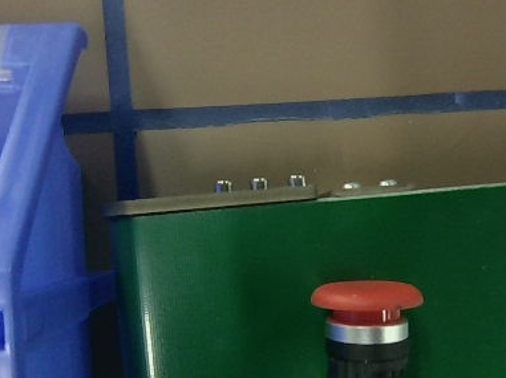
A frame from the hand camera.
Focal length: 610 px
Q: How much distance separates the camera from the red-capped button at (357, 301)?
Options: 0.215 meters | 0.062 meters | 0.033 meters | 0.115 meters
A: 0.215 meters
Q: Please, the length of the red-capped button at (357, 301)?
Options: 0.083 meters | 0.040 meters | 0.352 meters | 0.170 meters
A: 0.040 meters
